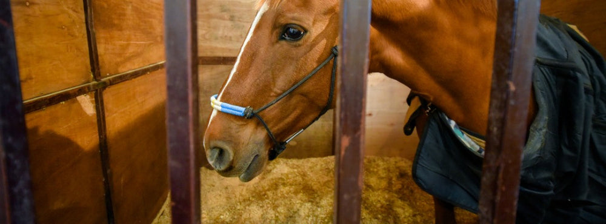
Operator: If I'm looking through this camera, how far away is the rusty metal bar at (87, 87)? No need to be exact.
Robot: Around 5 ft.
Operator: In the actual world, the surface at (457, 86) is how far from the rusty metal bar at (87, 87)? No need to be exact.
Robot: Around 5 ft.
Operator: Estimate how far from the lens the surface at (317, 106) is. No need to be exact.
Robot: Around 5 ft.
